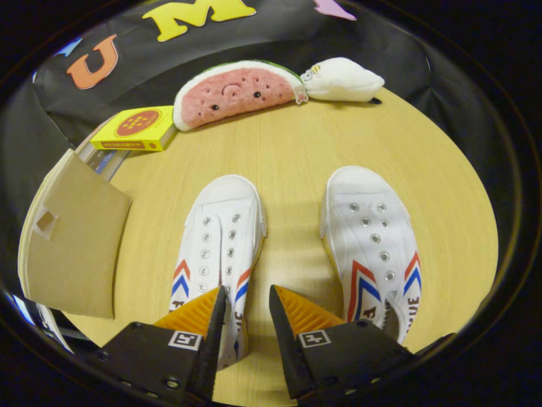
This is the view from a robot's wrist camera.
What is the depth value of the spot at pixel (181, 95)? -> 27.5 cm
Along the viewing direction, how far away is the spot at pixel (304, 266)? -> 16.1 cm
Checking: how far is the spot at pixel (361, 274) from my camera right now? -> 11.7 cm
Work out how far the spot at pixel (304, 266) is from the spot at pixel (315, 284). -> 2.3 cm
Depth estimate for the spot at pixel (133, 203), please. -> 25.9 cm
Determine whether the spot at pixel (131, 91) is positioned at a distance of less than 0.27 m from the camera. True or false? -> false
